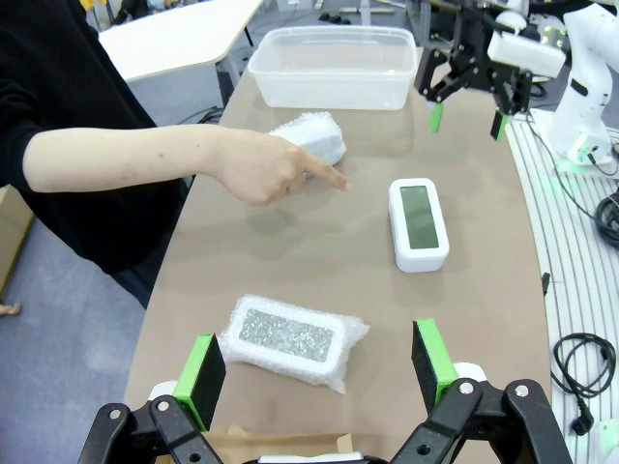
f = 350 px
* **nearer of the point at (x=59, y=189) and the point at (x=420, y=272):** the point at (x=59, y=189)
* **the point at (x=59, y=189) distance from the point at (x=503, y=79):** 57 centimeters
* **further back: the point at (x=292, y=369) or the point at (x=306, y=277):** the point at (x=306, y=277)
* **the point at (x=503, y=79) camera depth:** 34 centimeters
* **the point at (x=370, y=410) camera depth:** 40 centimeters
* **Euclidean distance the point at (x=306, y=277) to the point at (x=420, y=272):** 16 centimeters
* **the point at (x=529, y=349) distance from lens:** 40 centimeters
